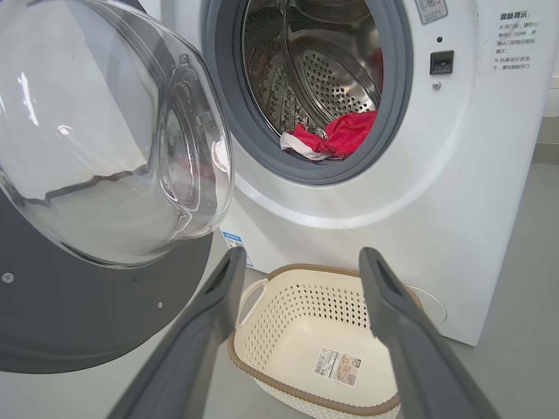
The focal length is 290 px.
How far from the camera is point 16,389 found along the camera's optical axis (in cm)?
65.5

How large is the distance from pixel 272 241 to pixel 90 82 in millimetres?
447

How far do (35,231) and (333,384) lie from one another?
49.0 cm

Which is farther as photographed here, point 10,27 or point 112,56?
point 112,56

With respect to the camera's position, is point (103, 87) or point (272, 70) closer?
point (103, 87)

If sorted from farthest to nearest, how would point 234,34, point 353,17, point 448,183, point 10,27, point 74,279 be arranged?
point 353,17
point 234,34
point 448,183
point 74,279
point 10,27

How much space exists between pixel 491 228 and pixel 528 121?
132 millimetres

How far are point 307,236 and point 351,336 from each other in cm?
22.5

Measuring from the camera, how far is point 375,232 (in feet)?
1.480

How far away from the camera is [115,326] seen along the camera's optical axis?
0.283 metres

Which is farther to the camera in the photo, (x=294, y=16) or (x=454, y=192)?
(x=294, y=16)

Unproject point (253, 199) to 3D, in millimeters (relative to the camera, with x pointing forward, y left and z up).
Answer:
(595, 55, 20)

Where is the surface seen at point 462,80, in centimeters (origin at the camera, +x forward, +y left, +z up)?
(29.6, -18.9, 13.4)

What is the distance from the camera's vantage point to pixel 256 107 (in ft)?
1.910

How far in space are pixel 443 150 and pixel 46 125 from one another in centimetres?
38.8

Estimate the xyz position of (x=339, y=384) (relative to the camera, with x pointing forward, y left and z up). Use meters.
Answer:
(0.485, -0.106, -0.314)

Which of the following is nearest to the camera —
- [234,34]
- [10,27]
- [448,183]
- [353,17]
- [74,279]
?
[10,27]

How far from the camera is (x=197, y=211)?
0.327 m

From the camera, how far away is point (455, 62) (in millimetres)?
294

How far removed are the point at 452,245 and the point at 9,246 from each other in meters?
0.467

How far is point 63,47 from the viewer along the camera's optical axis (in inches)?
9.30

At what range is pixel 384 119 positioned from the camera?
0.366 metres

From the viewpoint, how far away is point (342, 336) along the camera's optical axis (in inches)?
22.19
